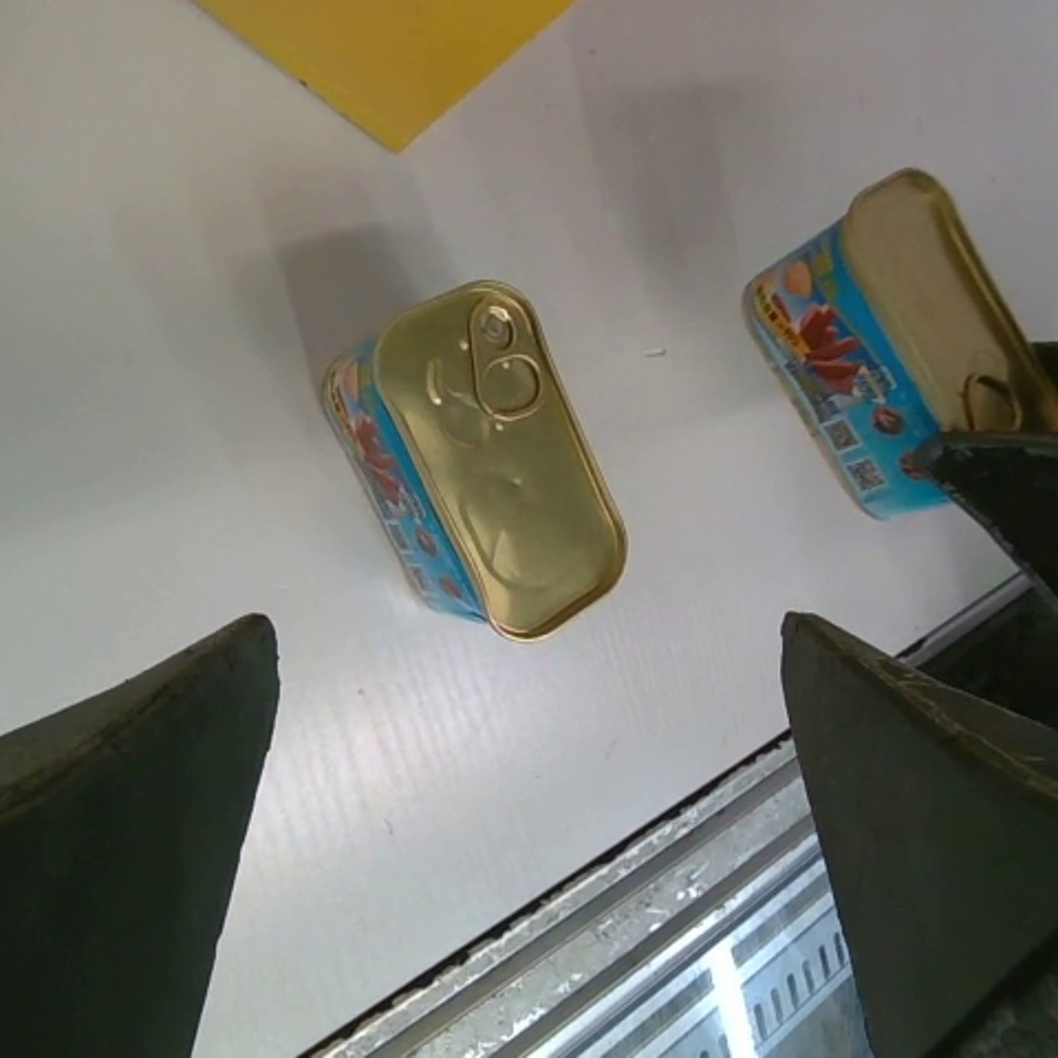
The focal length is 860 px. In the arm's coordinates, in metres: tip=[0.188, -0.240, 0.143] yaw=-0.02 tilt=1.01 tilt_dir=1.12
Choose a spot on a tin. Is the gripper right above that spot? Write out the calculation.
Tin: at (457, 428)
Spot straight below the gripper: (286, 595)
Gap right in the picture ≈ 0.033 m
Gap up in the picture ≈ 0.048 m
Picture right, in the arm's axes = (cos(yaw), sin(yaw)) = (cos(-0.02), sin(-0.02)) = (1.000, -0.020)
Picture up, in the arm's axes = (-sin(yaw), cos(yaw)) = (0.020, 1.000)
Move = gap right × picture right + gap up × picture up = 0.033 × (1.000, -0.020) + 0.048 × (0.020, 1.000) = (0.034, 0.047) m
Goal = tip + move = (0.188, -0.240) + (0.034, 0.047) = (0.222, -0.193) m
Length of the move = √(0.034² + 0.047²) = 0.058 m
Lined up (within 0.02 m)? 0.058 ≥ 0.02, so no
